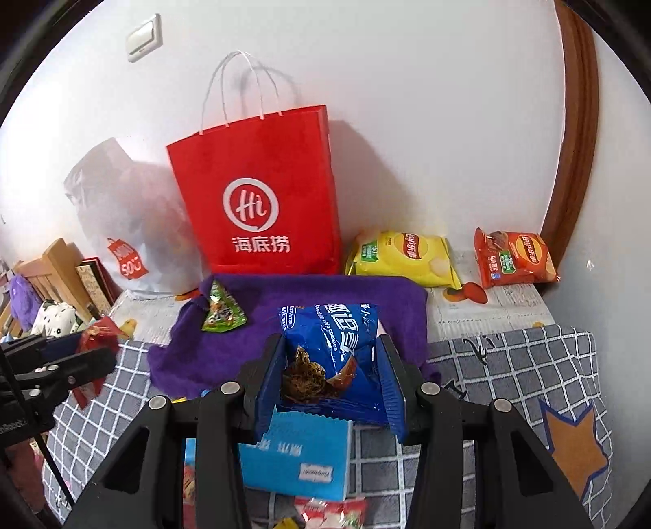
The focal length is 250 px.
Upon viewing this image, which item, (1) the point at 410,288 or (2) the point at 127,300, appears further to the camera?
(2) the point at 127,300

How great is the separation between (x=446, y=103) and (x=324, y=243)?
0.30 metres

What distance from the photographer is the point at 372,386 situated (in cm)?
10.6

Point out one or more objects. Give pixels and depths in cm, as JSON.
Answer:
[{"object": "blue cookie packet", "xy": [330, 350], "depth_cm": 10.9}]

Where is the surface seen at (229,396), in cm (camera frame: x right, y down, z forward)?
(-3.3, 3.9, 7.2)

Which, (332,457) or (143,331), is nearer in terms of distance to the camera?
(332,457)

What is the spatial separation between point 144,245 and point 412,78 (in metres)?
0.50

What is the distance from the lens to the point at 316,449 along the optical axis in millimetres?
172

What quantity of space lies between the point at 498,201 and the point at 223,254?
51.2 centimetres

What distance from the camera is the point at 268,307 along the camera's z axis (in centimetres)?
38.2

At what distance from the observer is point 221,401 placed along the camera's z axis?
6.8cm

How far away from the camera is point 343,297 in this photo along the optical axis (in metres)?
0.38

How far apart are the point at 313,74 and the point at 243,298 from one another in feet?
1.23

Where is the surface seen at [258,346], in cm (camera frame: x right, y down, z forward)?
(-9.8, 9.4, 32.7)

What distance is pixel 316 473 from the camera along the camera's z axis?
0.513 feet

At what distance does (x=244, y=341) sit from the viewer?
13.14 inches

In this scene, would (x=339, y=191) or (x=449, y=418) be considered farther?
(x=339, y=191)

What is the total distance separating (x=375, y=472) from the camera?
7.60 inches
